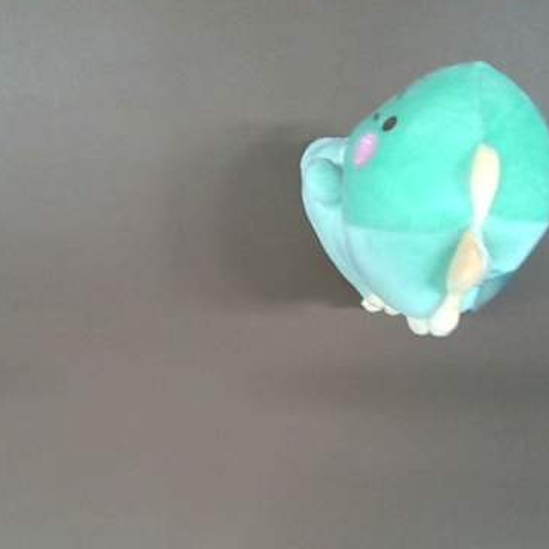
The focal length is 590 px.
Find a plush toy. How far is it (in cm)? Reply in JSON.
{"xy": [427, 205], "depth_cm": 27.6}
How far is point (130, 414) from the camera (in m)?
0.522
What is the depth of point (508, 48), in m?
0.404
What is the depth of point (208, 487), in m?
0.541
